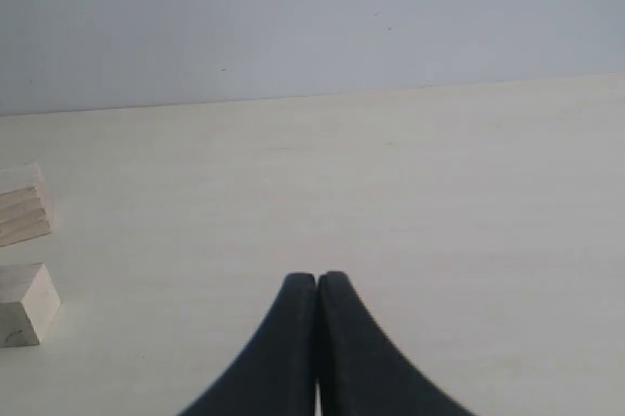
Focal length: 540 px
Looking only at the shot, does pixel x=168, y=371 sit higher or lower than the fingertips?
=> In the shot, pixel x=168, y=371 appears lower than the fingertips.
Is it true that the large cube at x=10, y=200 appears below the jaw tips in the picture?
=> No.
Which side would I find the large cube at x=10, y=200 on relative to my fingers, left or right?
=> It's left for the large cube at x=10, y=200.
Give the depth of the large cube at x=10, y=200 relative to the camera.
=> It's about 17.9 in away.
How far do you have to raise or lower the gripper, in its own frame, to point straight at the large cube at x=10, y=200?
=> Shift 4.5 in down.
